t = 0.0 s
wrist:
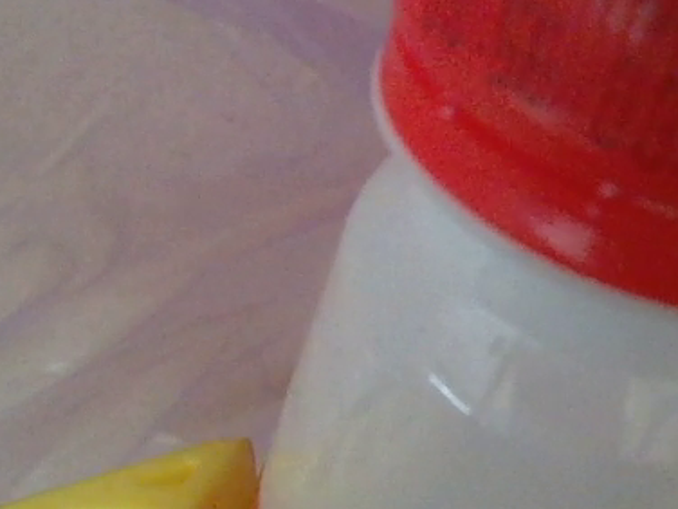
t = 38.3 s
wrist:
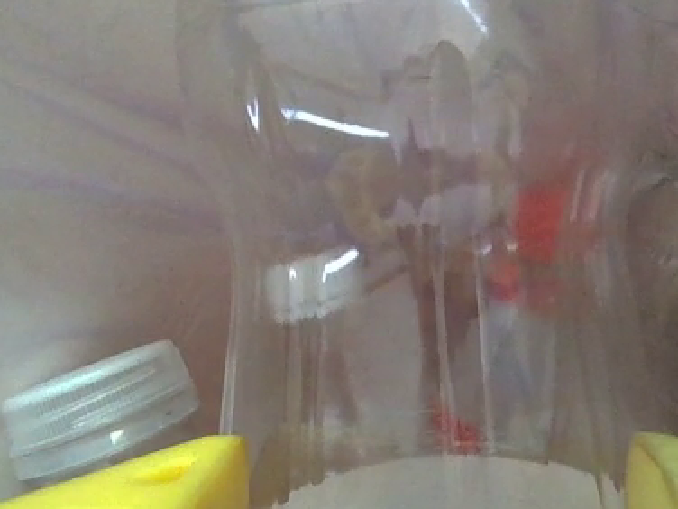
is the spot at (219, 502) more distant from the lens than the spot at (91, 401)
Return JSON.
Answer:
{"value": false}
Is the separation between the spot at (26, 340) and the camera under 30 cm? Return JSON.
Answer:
{"value": true}
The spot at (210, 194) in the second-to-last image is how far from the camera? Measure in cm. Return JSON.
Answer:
{"value_cm": 21.7}
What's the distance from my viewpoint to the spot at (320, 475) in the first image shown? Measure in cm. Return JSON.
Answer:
{"value_cm": 6.3}
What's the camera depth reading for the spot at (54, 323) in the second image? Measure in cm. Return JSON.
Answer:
{"value_cm": 18.7}
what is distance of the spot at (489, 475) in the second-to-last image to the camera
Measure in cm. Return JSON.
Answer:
{"value_cm": 5.3}
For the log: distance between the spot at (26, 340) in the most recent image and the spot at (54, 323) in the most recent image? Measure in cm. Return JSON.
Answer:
{"value_cm": 0.7}
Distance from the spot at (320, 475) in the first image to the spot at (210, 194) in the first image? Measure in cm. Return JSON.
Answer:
{"value_cm": 16.2}
